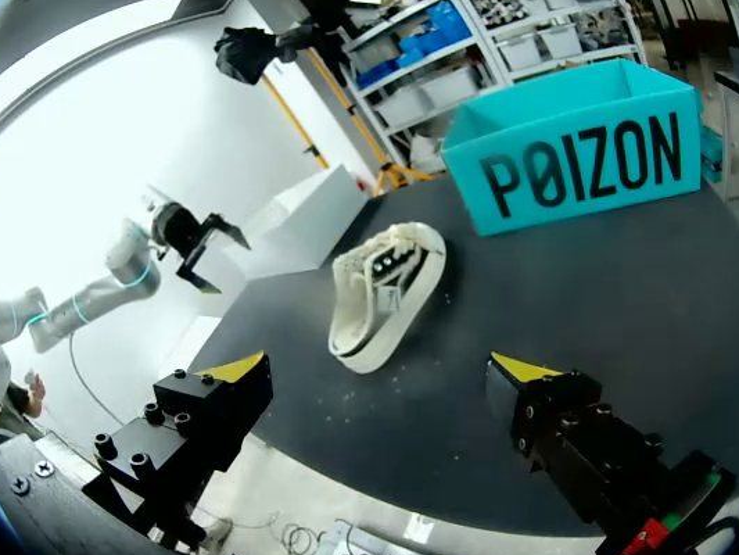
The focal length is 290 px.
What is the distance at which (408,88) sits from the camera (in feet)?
6.440

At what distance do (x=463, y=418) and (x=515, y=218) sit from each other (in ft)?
0.951

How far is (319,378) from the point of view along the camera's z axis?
1.364ft

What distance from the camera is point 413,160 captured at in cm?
261.6

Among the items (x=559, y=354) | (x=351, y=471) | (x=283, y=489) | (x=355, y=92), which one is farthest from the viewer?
(x=355, y=92)

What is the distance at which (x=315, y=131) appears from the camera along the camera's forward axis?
2305 mm

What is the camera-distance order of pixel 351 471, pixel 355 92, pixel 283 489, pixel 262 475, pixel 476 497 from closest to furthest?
pixel 476 497 < pixel 351 471 < pixel 283 489 < pixel 262 475 < pixel 355 92

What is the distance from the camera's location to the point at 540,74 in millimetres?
1419

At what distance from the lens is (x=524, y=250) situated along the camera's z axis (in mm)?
364

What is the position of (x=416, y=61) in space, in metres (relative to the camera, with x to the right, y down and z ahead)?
(0.342, -1.608, 1.743)

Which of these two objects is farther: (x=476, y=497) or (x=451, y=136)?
(x=451, y=136)

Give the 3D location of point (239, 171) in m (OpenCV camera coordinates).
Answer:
(-0.899, -0.709, 1.771)

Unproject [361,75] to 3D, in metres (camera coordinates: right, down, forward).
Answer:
(-0.086, -1.710, 2.071)

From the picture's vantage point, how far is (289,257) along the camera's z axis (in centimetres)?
70.8

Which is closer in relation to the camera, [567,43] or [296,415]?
[296,415]

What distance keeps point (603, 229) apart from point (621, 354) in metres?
0.186

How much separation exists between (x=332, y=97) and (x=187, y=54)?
4.218 ft

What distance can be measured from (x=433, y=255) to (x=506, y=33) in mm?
2040

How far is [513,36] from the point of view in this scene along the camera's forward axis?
4.304ft

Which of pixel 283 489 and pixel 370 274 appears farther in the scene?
pixel 283 489

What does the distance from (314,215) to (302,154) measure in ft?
5.714

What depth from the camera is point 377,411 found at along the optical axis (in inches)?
12.57

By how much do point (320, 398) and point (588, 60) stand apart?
2310mm
